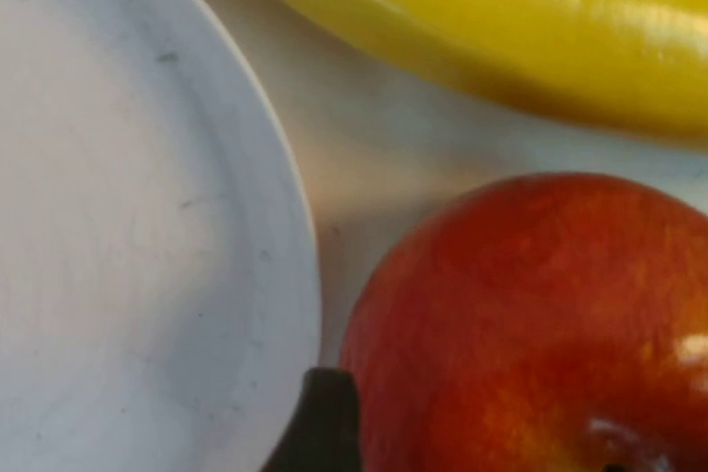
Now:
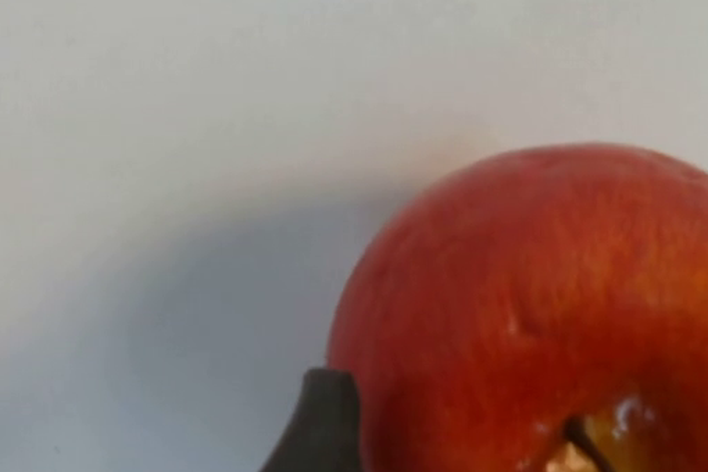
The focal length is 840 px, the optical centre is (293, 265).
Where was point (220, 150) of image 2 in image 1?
out of view
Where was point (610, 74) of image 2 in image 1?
out of view
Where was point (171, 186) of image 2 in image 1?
out of view
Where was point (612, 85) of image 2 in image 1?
out of view
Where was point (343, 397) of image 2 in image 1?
on the gripper
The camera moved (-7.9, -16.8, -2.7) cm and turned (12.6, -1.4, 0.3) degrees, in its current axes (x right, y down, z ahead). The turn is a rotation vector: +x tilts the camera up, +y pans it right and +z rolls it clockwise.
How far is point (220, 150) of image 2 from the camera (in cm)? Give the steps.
Same point in image 1: out of view, so can't triangulate
Estimated depth: about 18.6 cm
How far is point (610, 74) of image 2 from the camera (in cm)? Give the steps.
Same point in image 1: out of view, so can't triangulate
Estimated depth: about 18.0 cm
